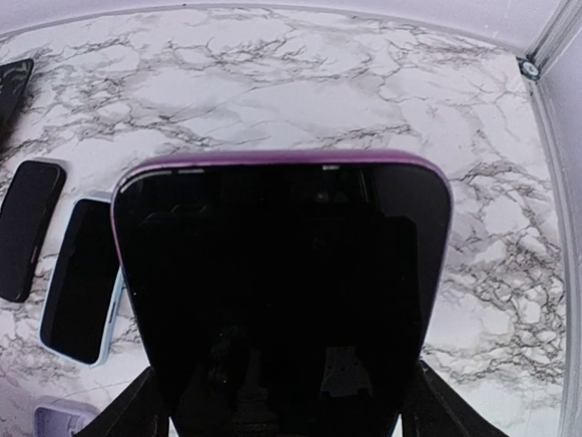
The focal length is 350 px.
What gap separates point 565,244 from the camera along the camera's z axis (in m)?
0.289

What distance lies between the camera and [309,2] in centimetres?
40.6

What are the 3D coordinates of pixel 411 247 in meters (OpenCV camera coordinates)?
(0.028, 0.007, 0.076)

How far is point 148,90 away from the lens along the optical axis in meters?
0.348

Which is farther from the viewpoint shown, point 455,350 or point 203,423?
point 455,350

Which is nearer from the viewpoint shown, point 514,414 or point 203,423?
point 203,423

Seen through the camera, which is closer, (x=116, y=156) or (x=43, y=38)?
(x=116, y=156)

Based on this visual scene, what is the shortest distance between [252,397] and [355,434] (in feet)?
0.121

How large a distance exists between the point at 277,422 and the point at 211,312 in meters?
0.042

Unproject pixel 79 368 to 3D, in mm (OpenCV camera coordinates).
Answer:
(-187, 135, 249)

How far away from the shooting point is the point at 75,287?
26.1 centimetres

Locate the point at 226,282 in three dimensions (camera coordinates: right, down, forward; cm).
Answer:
(-1.4, 1.4, 7.5)

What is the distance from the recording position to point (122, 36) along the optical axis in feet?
1.263

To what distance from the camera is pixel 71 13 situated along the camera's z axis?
16.59 inches

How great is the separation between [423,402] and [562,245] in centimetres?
32.9

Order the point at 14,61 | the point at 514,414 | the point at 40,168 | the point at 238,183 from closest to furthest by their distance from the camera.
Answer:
the point at 238,183 → the point at 514,414 → the point at 40,168 → the point at 14,61

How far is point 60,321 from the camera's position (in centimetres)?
25.0

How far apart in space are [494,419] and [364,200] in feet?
0.964

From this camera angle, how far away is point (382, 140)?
325 millimetres

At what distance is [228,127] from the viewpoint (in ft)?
1.082

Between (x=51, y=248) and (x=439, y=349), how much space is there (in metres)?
0.371

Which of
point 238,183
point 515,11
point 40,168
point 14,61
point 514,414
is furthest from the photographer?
point 14,61

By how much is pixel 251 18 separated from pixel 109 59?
7.55 inches
